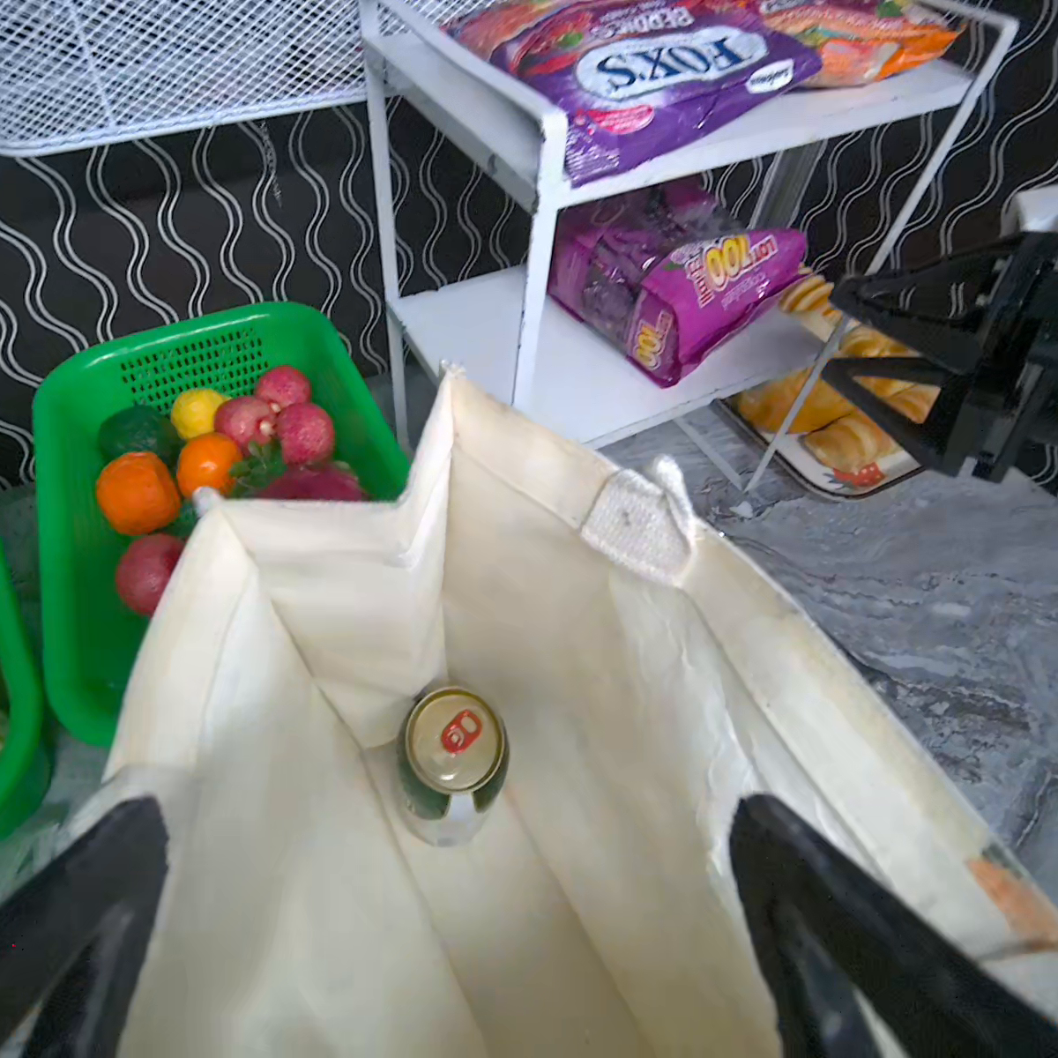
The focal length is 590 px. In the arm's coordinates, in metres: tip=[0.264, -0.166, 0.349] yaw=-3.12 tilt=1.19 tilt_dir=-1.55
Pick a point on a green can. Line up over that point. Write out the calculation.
Green can: at (452, 733)
Where the gripper would land: (443, 995)
Error right in the picture ≈ 0.004 m
Error up in the picture ≈ 0.101 m
Picture right, in the arm's axes = (cos(yaw), sin(yaw)) = (cos(-3.12), sin(-3.12)) = (-1.000, -0.022)
Picture up, in the arm's axes = (-sin(yaw), cos(yaw)) = (0.022, -1.000)
Move = error right × picture right + error up × picture up = 0.004 × (-1.000, -0.022) + 0.101 × (0.022, -1.000) = (-0.002, -0.101) m
Target = tip + move = (0.264, -0.166) + (-0.002, -0.101) = (0.262, -0.267) m
Distance to move = √((-0.002)² + (-0.101)²) = 0.101 m
Lined up before moving (within 0.02 m)? 0.101 ≥ 0.02, so no
